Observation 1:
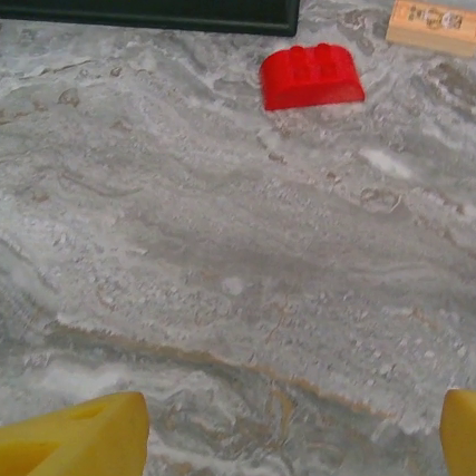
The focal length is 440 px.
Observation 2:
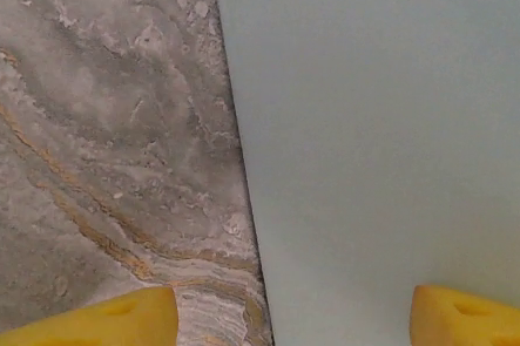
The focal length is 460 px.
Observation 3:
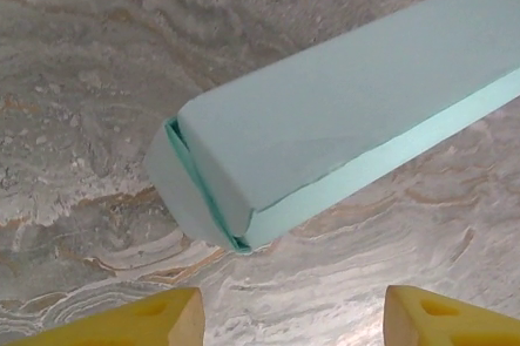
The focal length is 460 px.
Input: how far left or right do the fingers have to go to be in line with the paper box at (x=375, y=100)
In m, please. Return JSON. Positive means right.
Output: {"right_m": 0.022}
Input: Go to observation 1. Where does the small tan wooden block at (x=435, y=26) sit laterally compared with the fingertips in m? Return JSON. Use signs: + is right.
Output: {"right_m": 0.094}
